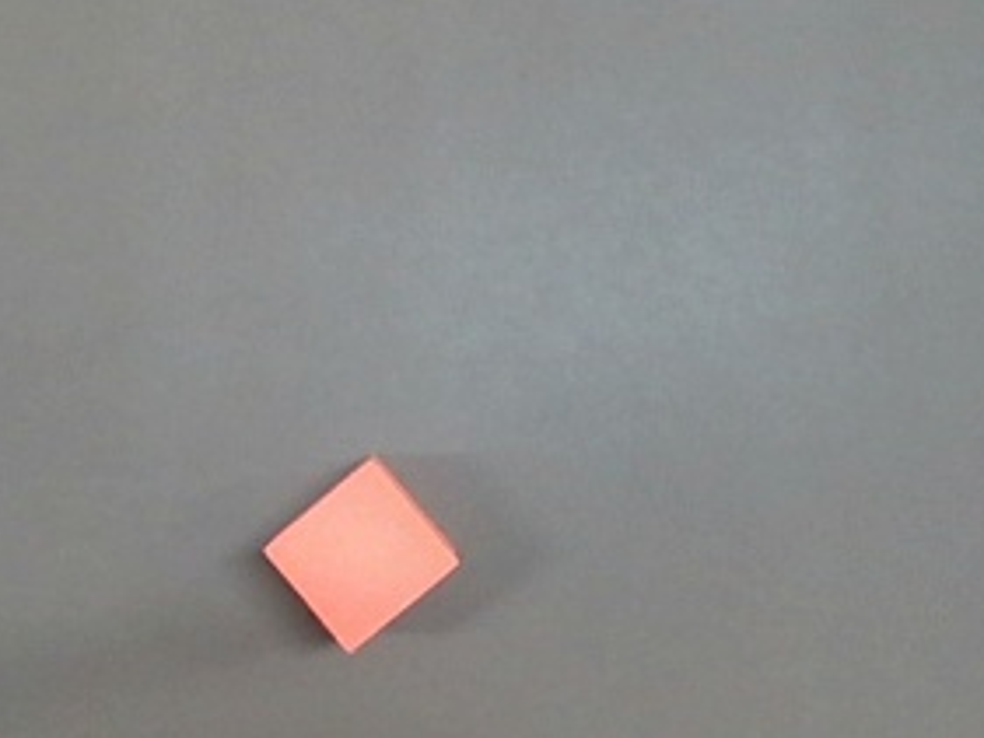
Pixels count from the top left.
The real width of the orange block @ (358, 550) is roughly 7 centimetres.
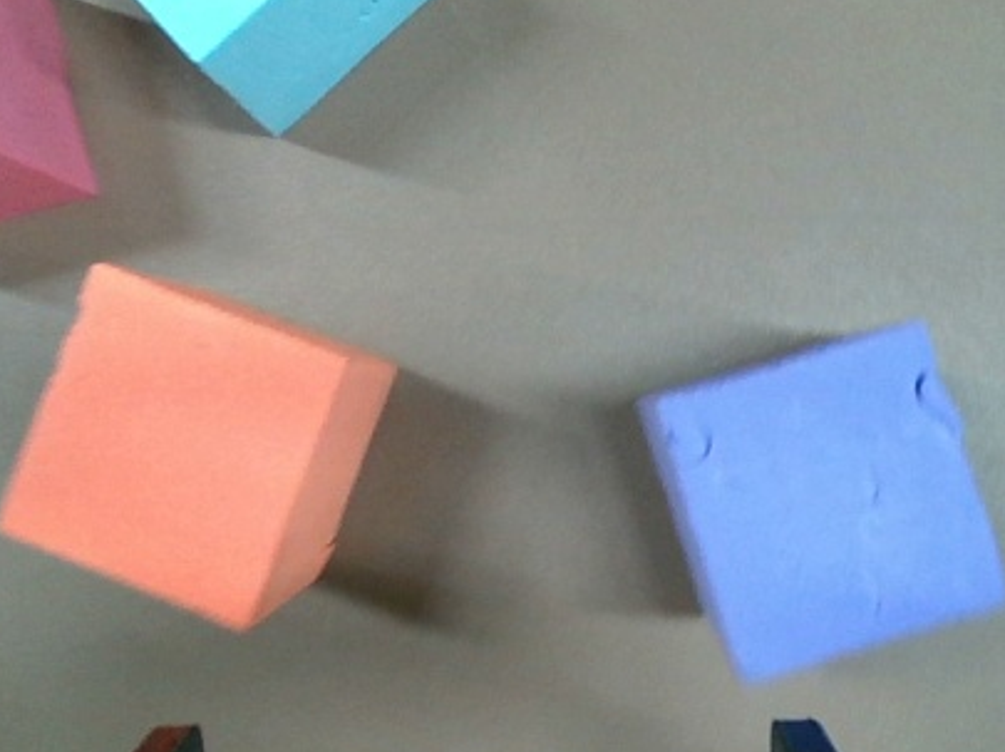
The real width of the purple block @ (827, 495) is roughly 6 centimetres.
